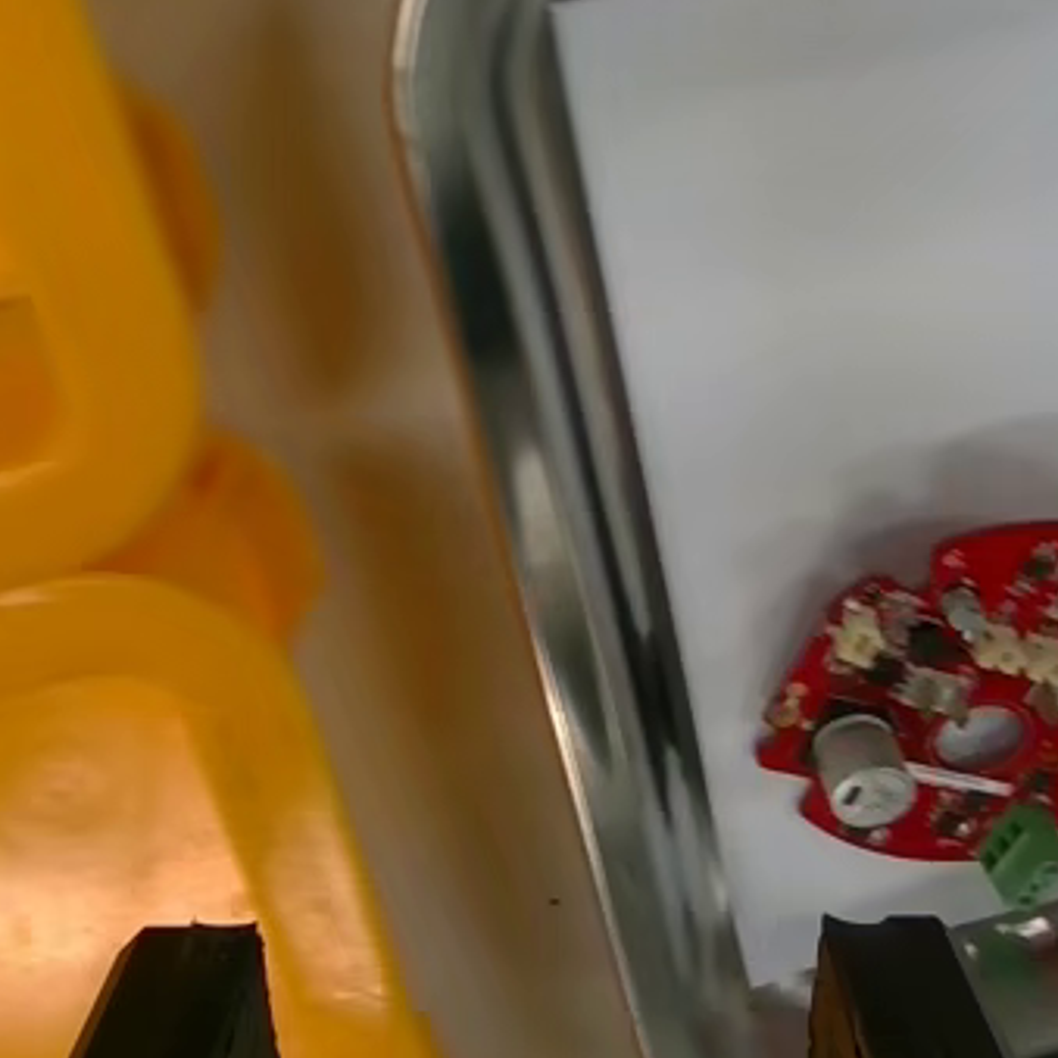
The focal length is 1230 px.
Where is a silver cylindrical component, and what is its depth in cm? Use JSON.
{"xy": [859, 769], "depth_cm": 22.9}
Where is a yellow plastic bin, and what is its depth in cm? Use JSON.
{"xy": [17, 166], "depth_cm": 13.0}
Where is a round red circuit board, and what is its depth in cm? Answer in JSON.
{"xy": [1009, 666], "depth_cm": 23.2}
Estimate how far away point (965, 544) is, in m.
0.222
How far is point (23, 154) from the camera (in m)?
0.130
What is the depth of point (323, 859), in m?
0.166
